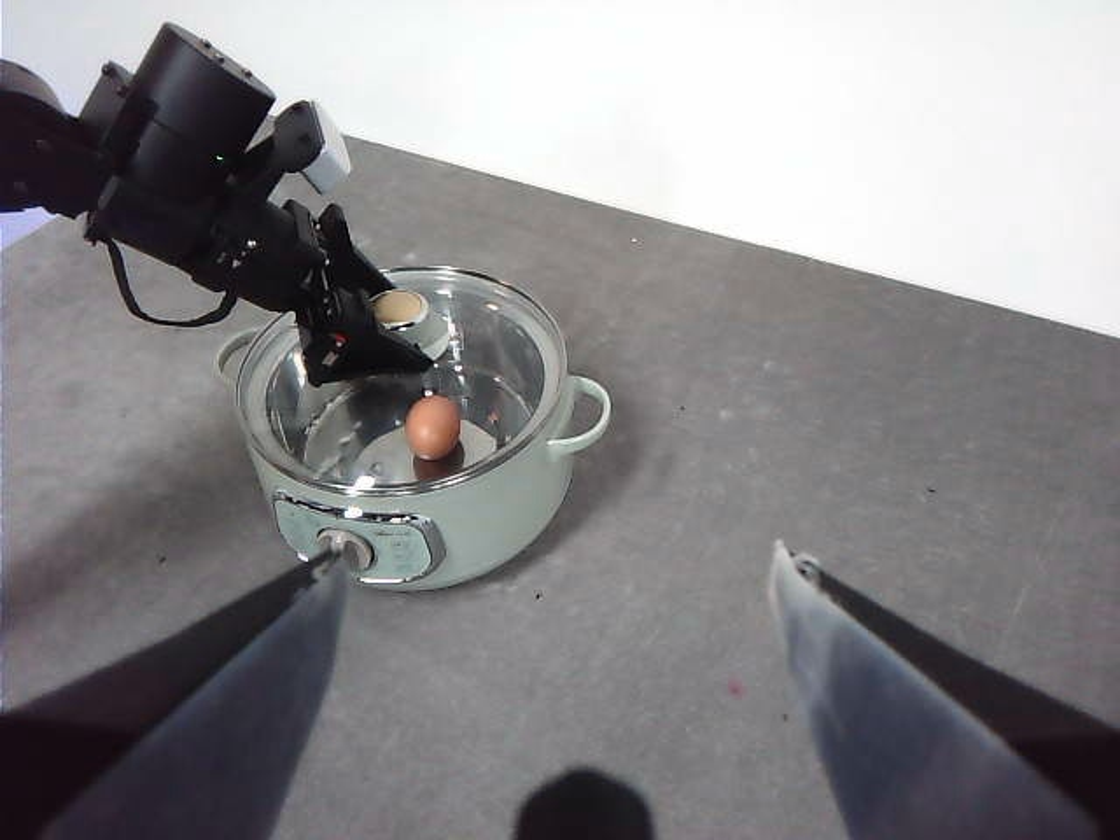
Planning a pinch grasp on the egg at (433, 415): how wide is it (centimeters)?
4.1

